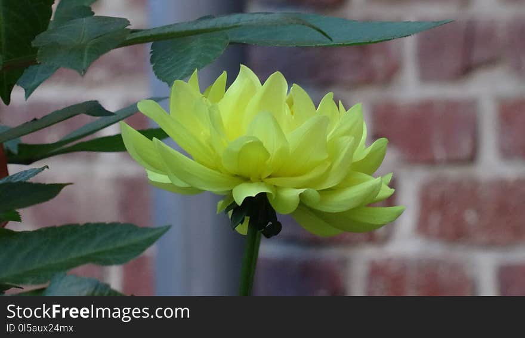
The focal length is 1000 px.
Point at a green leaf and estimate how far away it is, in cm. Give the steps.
Position in the image: (284, 30)
Endpoints: (129, 34), (444, 22)
Span in pixels = √((444 − 129)² + (34 − 22)²) = 315 px
Real span ≈ 11.9 cm
Depth = focal length × real span / span in pixels = 1000 × 11.9 / 315 = 37.8 cm
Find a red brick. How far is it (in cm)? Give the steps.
Position in the image: (329, 63)
Endpoints: (249, 62), (399, 64)
Span in pixels = √((399 − 249)² + (64 − 62)²) = 150 px
Real span ≈ 14.5 cm
Depth = focal length × real span / span in pixels = 1000 × 14.5 / 150 = 96.7 cm
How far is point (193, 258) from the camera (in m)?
0.82
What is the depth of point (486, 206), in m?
0.95
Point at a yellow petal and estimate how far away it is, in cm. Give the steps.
Position in the image: (361, 218)
Endpoints: (318, 217), (402, 212)
Span in pixels = √((402 − 318)² + (217 − 212)²) = 84 px
Real span ≈ 3.5 cm
Depth = focal length × real span / span in pixels = 1000 × 3.5 / 84 = 41.7 cm
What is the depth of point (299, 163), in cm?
40.4
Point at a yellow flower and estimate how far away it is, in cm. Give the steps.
Position in the image: (268, 151)
Endpoints: (120, 123), (402, 206)
Span in pixels = √((402 − 120)² + (206 − 123)²) = 294 px
Real span ≈ 11.9 cm
Depth = focal length × real span / span in pixels = 1000 × 11.9 / 294 = 40.5 cm
